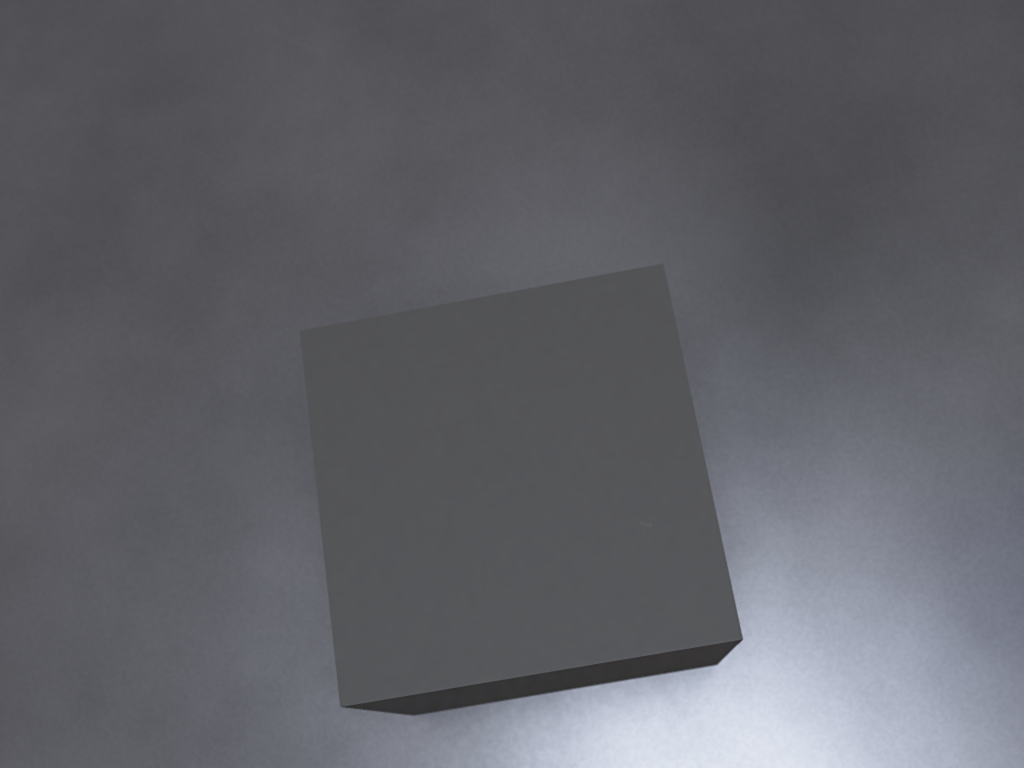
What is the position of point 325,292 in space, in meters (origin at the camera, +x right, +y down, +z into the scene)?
(-0.042, -0.020, 0.264)

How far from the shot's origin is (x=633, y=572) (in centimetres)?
17.9

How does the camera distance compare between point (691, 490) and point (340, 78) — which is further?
point (340, 78)

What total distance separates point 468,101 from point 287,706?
5.52 inches

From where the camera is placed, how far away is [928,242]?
25.3 cm

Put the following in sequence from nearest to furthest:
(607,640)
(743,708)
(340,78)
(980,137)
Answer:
1. (607,640)
2. (743,708)
3. (980,137)
4. (340,78)

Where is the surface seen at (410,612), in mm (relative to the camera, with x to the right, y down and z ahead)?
(-16, 35, 180)

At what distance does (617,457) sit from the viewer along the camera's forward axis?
0.604 ft

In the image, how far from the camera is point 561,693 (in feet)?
0.767

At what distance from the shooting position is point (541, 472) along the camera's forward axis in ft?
0.606

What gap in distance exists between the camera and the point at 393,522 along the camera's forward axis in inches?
7.28

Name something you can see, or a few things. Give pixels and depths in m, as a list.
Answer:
- cube (514, 497): 0.184 m

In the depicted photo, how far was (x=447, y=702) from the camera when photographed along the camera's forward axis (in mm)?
210

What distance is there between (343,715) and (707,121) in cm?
15.1

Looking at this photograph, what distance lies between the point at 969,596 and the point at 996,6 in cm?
13.4

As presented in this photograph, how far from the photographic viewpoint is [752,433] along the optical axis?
245 mm

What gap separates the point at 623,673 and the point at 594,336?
62 millimetres

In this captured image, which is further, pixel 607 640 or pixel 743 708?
pixel 743 708
